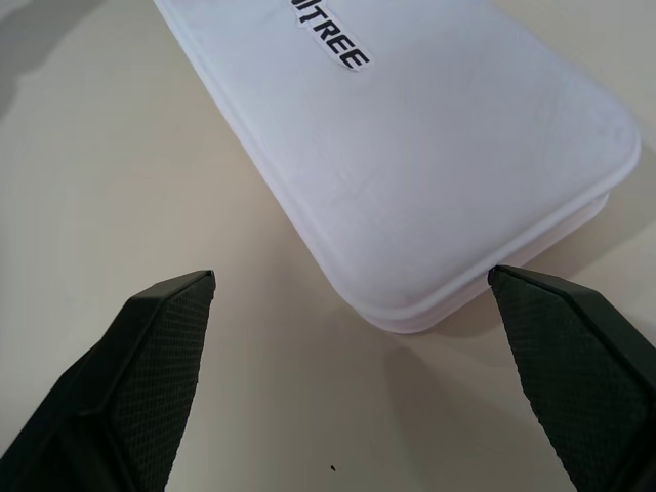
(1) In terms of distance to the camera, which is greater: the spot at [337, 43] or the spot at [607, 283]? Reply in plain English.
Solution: It would be the spot at [337, 43].
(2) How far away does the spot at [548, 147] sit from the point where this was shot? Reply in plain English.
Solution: About 10.7 centimetres from the camera.
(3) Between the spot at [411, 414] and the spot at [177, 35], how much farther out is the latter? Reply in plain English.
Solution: Depth difference is 6.5 centimetres.
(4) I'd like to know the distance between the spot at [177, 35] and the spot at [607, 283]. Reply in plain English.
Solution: Somewhere around 18.5 centimetres.
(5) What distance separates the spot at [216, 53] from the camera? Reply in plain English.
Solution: The depth is 15.7 centimetres.
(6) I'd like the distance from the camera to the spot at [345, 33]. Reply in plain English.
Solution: 14.5 centimetres.
